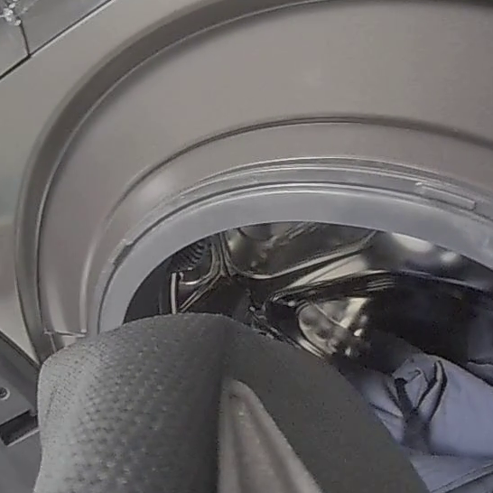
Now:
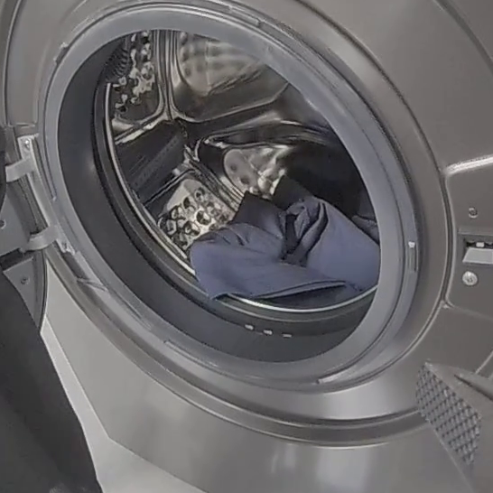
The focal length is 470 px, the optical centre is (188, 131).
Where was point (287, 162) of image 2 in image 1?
[373, 311]
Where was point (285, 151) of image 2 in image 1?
[371, 300]
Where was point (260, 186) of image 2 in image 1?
[341, 341]
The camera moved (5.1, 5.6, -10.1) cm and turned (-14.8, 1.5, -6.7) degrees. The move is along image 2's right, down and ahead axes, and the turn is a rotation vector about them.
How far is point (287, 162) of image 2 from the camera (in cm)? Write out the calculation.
Match in image 1: (373, 311)
Lens distortion: too large to triangulate
Depth by eye ≈ 66.2 cm
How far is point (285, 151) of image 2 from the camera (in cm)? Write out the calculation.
Match in image 1: (371, 300)
Lens distortion: too large to triangulate
Depth by eye ≈ 65.6 cm
